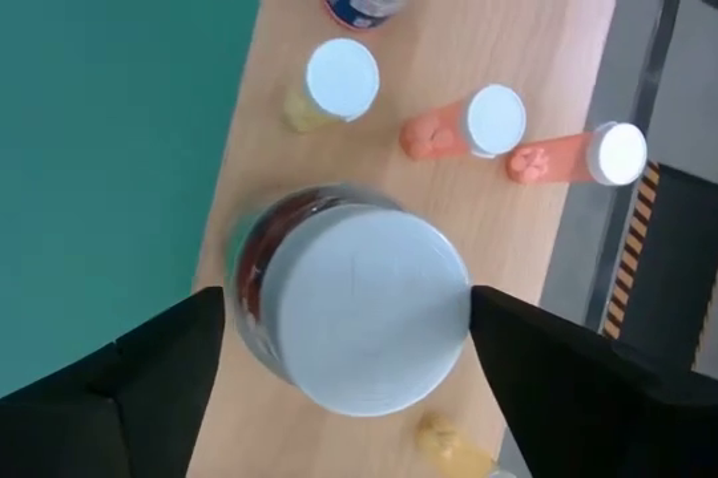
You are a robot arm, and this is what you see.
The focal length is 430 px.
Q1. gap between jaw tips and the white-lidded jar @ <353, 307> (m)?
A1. 0.017 metres

